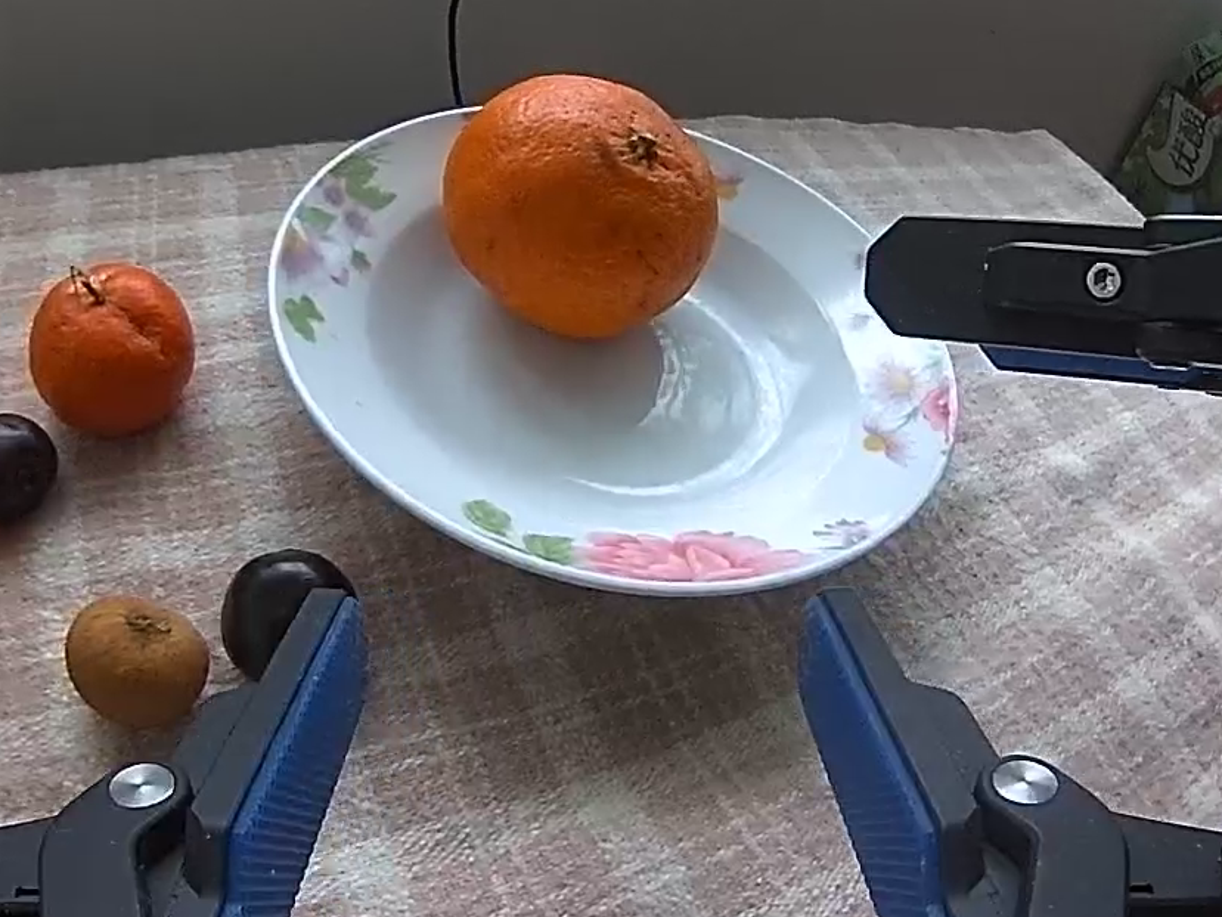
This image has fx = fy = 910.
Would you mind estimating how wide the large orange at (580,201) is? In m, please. 0.071
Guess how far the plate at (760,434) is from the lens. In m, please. 0.239
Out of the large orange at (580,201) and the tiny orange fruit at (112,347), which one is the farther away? large orange
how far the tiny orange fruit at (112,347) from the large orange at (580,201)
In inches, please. 4.5
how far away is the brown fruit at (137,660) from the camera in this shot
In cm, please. 14.4
